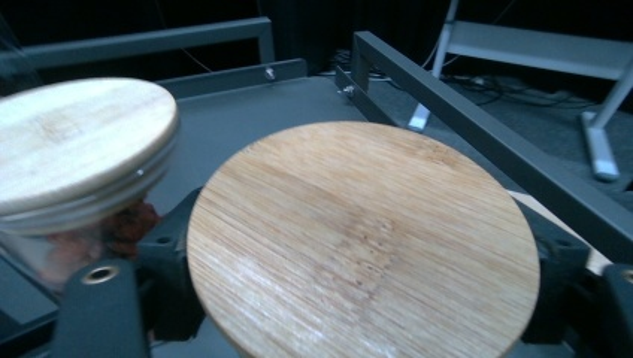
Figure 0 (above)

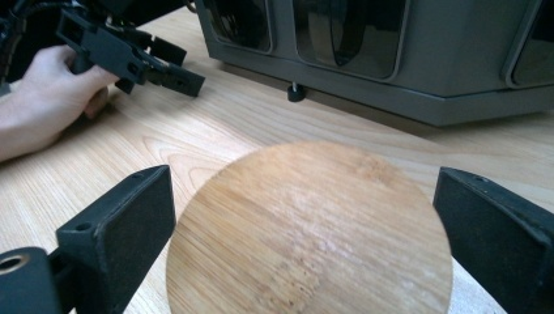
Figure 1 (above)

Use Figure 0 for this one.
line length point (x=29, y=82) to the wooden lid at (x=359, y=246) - 17 cm
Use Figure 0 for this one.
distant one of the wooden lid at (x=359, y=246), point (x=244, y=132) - Point (x=244, y=132)
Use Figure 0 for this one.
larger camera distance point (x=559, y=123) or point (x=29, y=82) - Point (x=559, y=123)
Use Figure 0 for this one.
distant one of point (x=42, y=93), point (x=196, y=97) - Point (x=196, y=97)
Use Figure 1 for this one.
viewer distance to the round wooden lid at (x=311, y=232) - 7 cm
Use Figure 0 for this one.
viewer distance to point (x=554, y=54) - 142 cm
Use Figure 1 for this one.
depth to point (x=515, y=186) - 17 cm
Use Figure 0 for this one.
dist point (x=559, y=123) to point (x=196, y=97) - 182 cm
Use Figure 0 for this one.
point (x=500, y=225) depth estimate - 7 cm
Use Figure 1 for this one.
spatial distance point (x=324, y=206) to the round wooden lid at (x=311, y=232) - 1 cm
